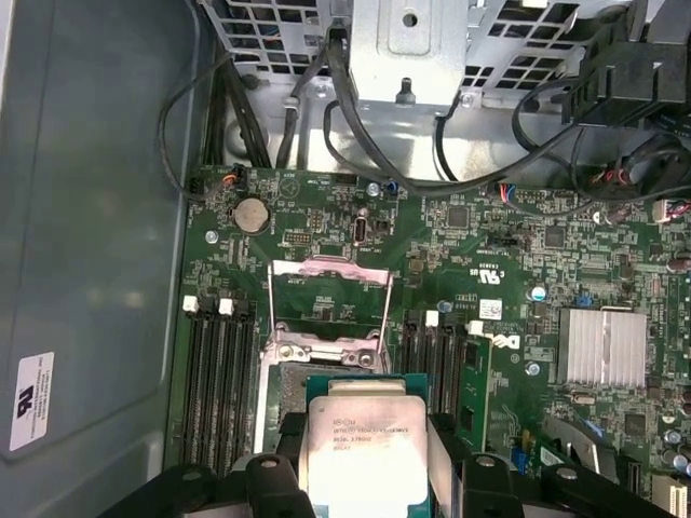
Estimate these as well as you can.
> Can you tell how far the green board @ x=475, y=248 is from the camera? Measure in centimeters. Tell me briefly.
25.4 cm, roughly.
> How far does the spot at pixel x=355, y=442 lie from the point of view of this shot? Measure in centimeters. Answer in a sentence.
I'd estimate 15.3 cm.
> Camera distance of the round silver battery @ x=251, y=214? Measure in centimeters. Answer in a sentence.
The camera is 25.2 cm from the round silver battery @ x=251, y=214.
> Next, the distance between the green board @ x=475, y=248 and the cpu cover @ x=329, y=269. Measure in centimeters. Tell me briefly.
About 8.7 cm.
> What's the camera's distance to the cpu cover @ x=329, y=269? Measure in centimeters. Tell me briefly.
Around 24.8 cm.
